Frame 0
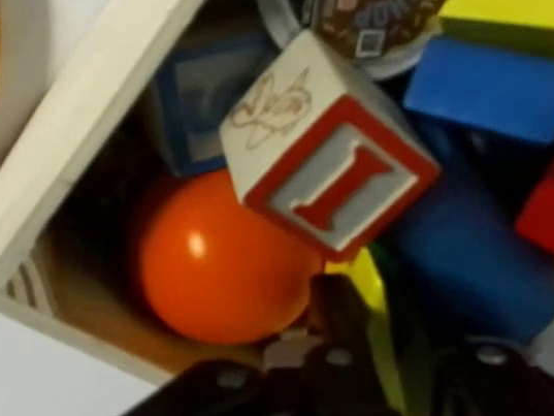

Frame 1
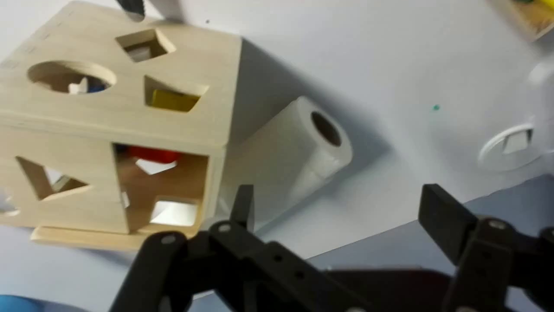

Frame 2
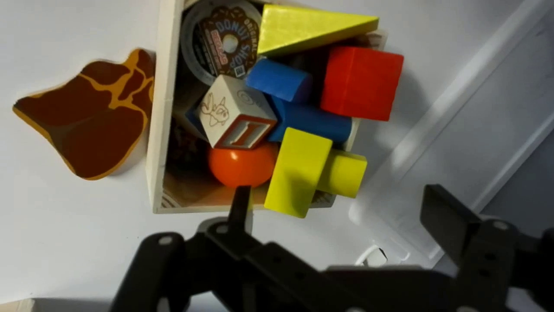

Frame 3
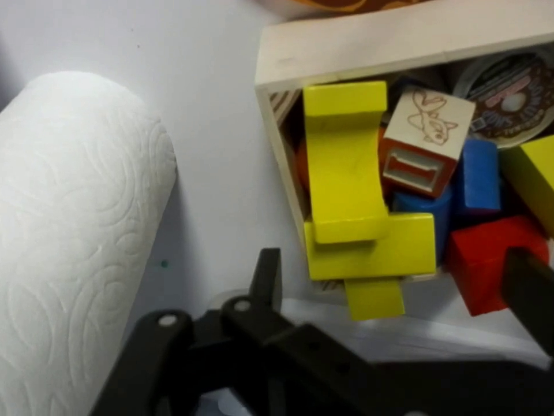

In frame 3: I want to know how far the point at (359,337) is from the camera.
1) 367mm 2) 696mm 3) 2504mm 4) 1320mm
1) 367mm
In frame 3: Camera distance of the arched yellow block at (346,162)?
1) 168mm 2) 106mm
1) 168mm
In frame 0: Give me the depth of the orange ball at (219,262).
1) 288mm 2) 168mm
2) 168mm
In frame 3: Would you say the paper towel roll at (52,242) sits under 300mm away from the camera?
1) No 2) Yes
2) Yes
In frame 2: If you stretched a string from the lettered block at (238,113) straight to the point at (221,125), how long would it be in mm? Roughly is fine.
14mm
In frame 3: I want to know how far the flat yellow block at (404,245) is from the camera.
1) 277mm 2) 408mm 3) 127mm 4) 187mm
4) 187mm
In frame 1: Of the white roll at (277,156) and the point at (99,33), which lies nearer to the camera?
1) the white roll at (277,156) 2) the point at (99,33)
2) the point at (99,33)
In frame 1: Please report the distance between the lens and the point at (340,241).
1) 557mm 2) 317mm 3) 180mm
1) 557mm
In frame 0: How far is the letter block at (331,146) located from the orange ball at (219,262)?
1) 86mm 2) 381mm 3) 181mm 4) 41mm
4) 41mm
